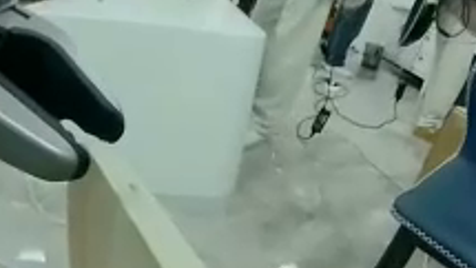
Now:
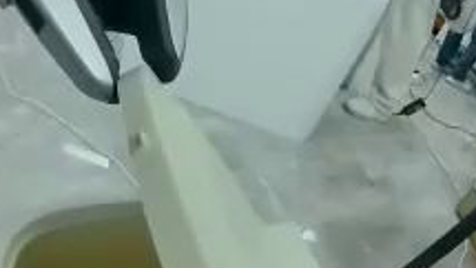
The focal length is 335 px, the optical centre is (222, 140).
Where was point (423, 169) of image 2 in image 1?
[362, 181]
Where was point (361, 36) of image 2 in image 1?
[249, 77]
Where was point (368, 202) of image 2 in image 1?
[310, 237]
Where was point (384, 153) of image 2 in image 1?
[316, 180]
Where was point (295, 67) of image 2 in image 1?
[194, 127]
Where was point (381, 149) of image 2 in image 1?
[313, 176]
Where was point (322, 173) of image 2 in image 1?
[256, 223]
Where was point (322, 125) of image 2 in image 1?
[244, 172]
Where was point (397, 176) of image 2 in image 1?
[335, 198]
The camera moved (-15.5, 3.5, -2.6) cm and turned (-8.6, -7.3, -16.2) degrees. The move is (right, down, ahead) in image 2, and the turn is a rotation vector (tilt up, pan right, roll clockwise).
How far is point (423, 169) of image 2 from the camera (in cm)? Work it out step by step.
Match in image 1: (362, 181)
Lens distortion: too large to triangulate
Depth by eye: about 138.4 cm
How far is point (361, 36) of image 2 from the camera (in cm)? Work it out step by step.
Match in image 1: (249, 77)
Lens distortion: too large to triangulate
Depth by eye: about 97.4 cm
